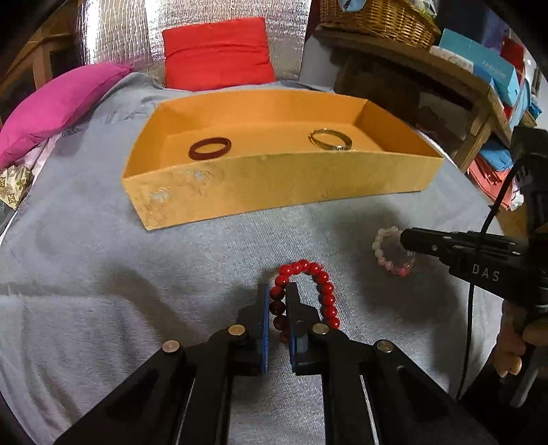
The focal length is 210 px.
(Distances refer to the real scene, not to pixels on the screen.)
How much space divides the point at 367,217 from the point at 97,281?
27.0 cm

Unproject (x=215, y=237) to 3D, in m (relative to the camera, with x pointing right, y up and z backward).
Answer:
(-0.050, -0.002, -0.174)

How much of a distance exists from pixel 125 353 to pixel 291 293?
0.131m

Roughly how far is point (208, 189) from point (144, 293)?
0.322ft

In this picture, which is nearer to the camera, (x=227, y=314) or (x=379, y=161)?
(x=227, y=314)

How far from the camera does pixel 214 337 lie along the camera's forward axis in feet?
0.238

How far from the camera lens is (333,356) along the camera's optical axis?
0.060 metres

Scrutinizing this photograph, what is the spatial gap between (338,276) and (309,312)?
0.079 m

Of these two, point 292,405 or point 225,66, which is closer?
point 292,405

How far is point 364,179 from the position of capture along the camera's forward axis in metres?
0.196

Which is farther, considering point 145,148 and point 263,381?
point 145,148

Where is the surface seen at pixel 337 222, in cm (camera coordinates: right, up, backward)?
(6.0, 1.2, -19.3)

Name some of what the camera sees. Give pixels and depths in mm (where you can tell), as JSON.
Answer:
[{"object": "open orange box", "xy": [274, 175], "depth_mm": 162}, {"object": "brass bangle", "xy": [331, 139]}, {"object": "dark red ring", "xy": [210, 148]}, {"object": "red cushion", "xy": [218, 53]}, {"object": "red bead bracelet", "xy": [324, 289]}, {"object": "pink cushion", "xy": [55, 106]}]

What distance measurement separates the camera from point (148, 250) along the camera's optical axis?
16.2cm

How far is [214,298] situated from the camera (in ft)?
0.470

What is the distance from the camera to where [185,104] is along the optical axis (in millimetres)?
245

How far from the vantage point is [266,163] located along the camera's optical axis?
15.0 centimetres

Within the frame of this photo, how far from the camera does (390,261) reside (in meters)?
0.165
